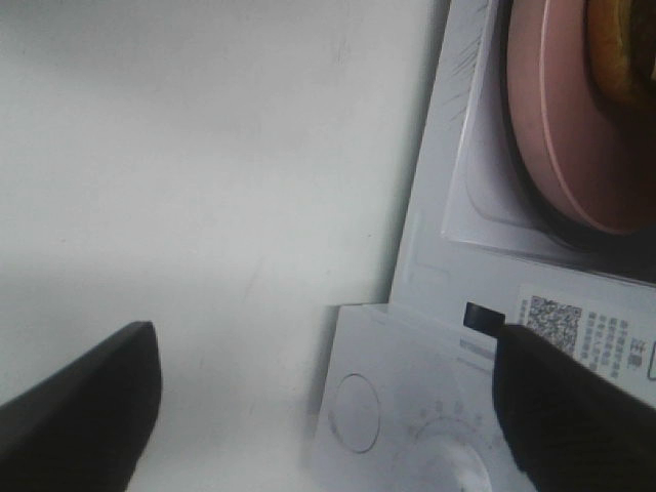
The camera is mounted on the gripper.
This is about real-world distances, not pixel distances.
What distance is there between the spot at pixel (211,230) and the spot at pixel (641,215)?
262 millimeters.
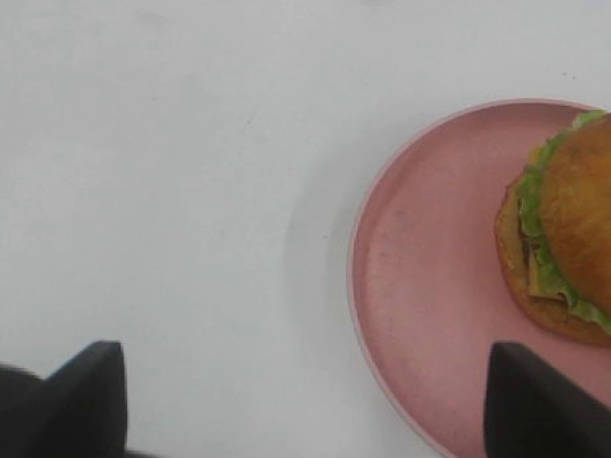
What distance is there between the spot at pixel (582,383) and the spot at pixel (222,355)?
180 millimeters.
